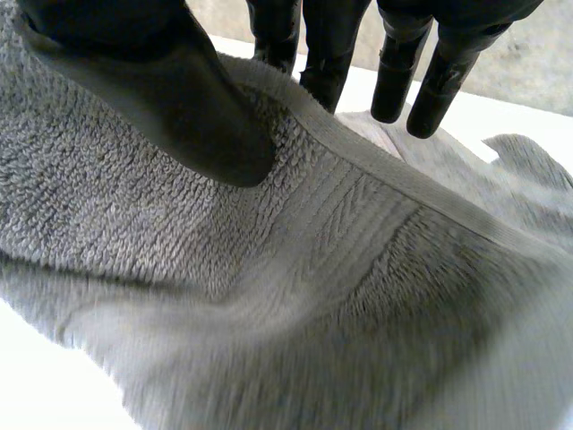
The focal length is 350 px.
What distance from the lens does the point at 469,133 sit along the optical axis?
0.460 meters

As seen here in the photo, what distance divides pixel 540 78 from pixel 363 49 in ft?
0.945

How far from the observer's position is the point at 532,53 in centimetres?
51.4

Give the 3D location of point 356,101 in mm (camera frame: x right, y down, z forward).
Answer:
(107, -160, 511)

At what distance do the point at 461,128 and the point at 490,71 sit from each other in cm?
16.5

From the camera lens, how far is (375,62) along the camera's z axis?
0.648 m

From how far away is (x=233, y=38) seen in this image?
0.808 meters

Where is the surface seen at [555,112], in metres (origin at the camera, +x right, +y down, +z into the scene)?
(0.409, -0.150, 0.525)

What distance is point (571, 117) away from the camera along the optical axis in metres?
0.509

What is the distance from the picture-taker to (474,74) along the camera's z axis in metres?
0.566

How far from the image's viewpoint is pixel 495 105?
0.536 m

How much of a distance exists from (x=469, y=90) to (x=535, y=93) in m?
0.092

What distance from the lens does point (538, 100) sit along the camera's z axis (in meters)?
0.531

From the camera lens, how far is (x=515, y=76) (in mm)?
536

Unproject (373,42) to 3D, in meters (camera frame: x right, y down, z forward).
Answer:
(0.164, -0.307, 0.635)
